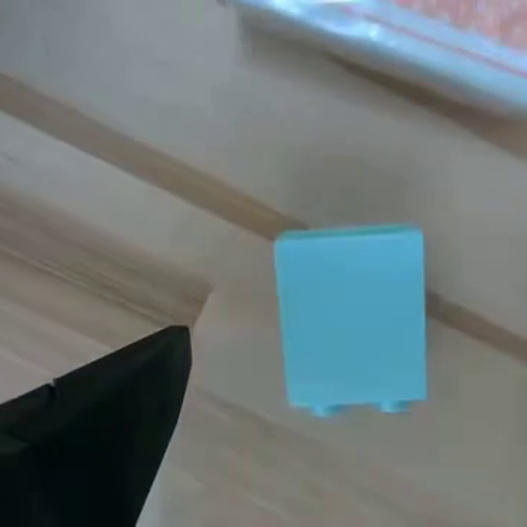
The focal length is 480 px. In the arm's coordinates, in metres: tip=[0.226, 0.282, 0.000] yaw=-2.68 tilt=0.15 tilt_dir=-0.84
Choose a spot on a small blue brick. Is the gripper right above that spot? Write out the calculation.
Small blue brick: pixel (352, 318)
Spot straight below the gripper: (369, 346)
Offset right in the picture ≈ -0.004 m
Offset up in the picture ≈ 0.010 m
Picture right, in the arm's axes = (cos(yaw), sin(yaw)) = (cos(-2.68), sin(-2.68)) = (-0.895, -0.445)
Picture up, in the arm's axes = (-sin(yaw), cos(yaw)) = (0.445, -0.895)
Move = offset right × picture right + offset up × picture up = -0.004 × (-0.895, -0.445) + 0.010 × (0.445, -0.895) = (0.008, -0.007) m
Target = tip + move = (0.226, 0.282) + (0.008, -0.007) = (0.234, 0.275) m
Distance to move = √(0.008² + (-0.007)²) = 0.011 m
Lined up (within 0.02 m)? 0.011 < 0.02, so yes
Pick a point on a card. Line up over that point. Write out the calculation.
Card: pixel (441, 41)
Spot straight below the gripper: (369, 346)
Offset right in the picture ≈ 0.012 m
Offset up in the picture ≈ 0.064 m
Picture right, in the arm's axes = (cos(yaw), sin(yaw)) = (cos(-2.68), sin(-2.68)) = (-0.895, -0.445)
Picture up, in the arm's axes = (-sin(yaw), cos(yaw)) = (0.445, -0.895)
Move = offset right × picture right + offset up × picture up = 0.012 × (-0.895, -0.445) + 0.064 × (0.445, -0.895) = (0.018, -0.063) m
Target = tip + move = (0.226, 0.282) + (0.018, -0.063) = (0.244, 0.219) m
Distance to move = √(0.018² + (-0.063)²) = 0.066 m
Already lined up (within 0.02 m)? 0.066 ≥ 0.02, so no
